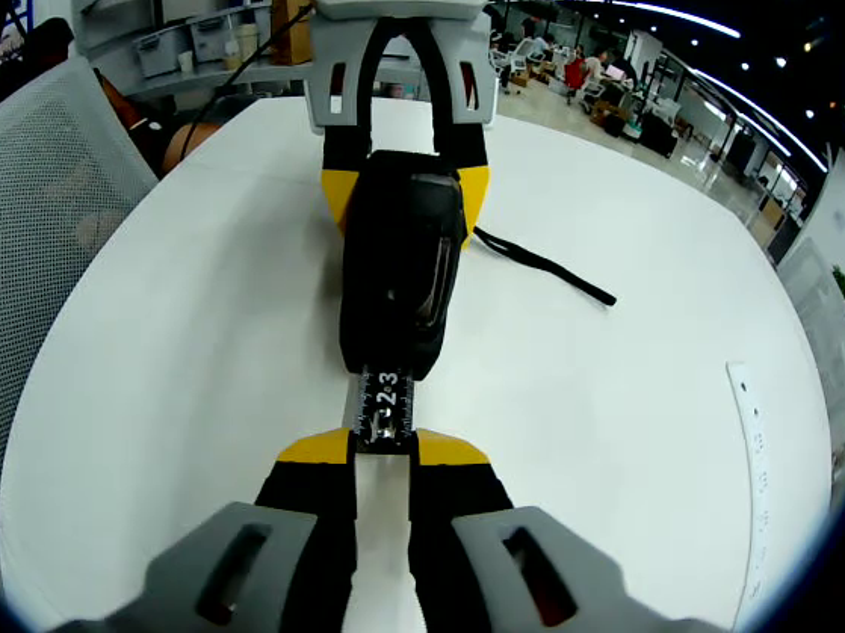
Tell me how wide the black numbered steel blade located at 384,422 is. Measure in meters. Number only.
0.021
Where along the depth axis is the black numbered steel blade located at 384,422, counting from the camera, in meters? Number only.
0.117
